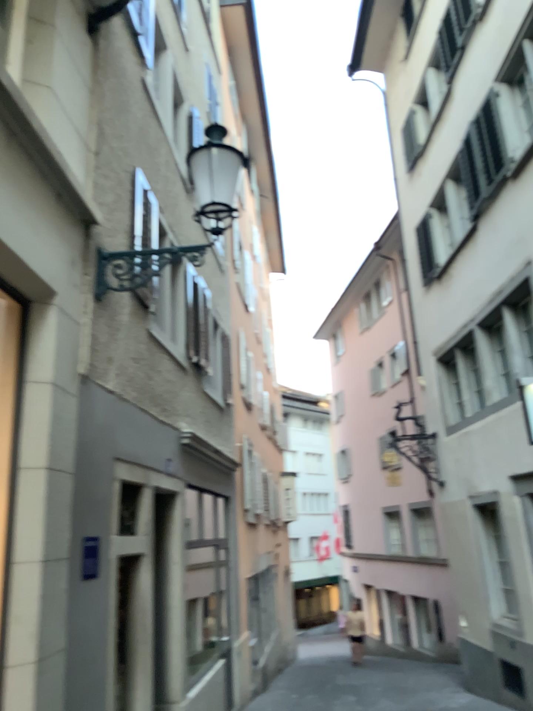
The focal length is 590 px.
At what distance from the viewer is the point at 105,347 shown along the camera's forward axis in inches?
180

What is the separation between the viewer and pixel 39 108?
3.94 metres

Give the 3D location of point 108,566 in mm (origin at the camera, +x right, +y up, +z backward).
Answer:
(-1185, -1583, -4375)

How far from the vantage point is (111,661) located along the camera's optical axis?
169 inches

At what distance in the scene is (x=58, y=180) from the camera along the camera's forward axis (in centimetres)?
395

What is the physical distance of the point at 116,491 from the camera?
15.3 feet

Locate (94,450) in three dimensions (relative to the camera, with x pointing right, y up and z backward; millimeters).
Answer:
(-1259, -700, -4277)

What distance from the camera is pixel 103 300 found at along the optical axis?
4.57 meters

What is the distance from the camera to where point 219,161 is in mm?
4562

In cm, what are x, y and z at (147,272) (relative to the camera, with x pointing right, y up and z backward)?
(-98, 66, -478)

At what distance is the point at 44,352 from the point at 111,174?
187cm

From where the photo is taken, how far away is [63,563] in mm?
3672

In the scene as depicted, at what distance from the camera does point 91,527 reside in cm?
414

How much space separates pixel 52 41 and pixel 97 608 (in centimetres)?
411
